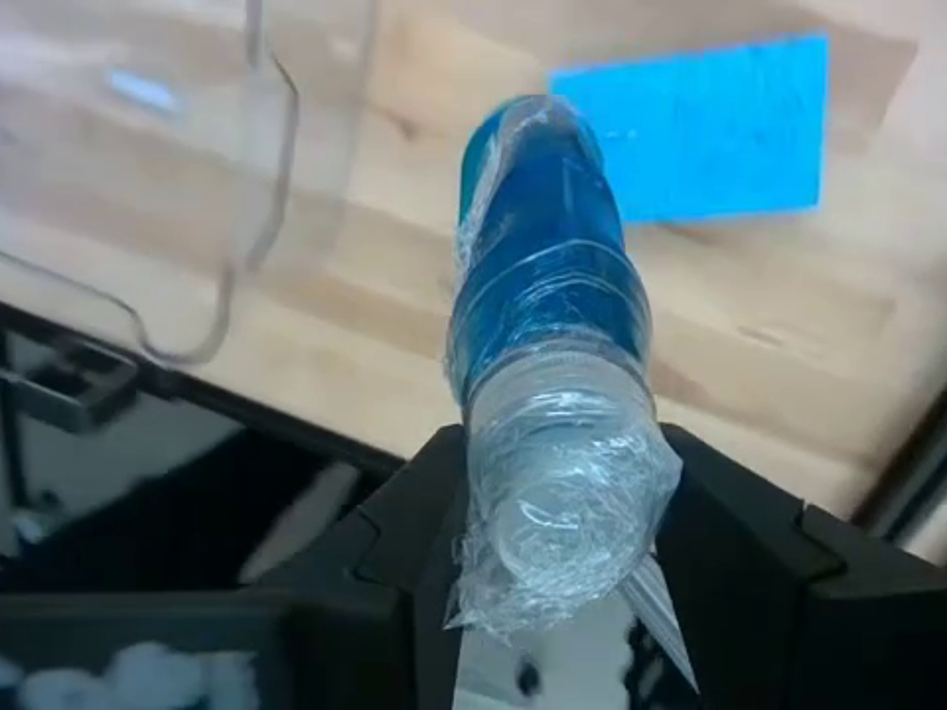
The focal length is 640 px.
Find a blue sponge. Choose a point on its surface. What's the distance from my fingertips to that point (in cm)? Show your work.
Where the fingertips would meet: pixel (574, 460), depth ≈ 10.9 cm
Blue sponge: pixel (705, 119), depth ≈ 25.2 cm
Ahead = object depth - fingertip depth = 25.2 - 10.9 = 14.3 cm
Right of the fingertips ≈ 6.6 cm
Down from the fingertips ≈ -11.0 cm
Total distance = √(ahead² + right² + down²) = √(14.3² + 6.6² + (-11.0)²) = 19.2 cm
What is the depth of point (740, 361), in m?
0.306
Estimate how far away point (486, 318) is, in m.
0.116
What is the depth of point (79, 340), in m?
0.388
